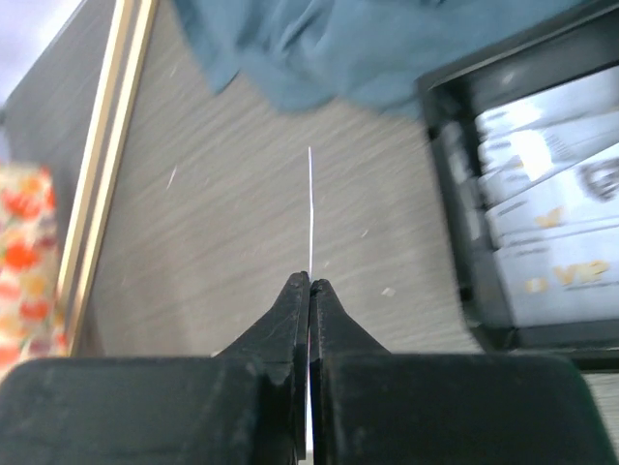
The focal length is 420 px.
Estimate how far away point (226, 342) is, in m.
0.426
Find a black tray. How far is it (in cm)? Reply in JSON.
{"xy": [609, 33], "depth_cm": 20.3}
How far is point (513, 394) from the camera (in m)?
0.033
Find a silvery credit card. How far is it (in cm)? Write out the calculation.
Pixel: (618, 271)
Edges: (594, 229), (606, 318)
Apparent span = sqrt((606 - 594)^2 + (318 - 229)^2) = 90 px
Real span ≈ 5.2 cm
Depth = focal length * real span / apparent span = 420 * 5.2 / 90 = 24.3 cm
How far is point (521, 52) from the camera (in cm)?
21.0
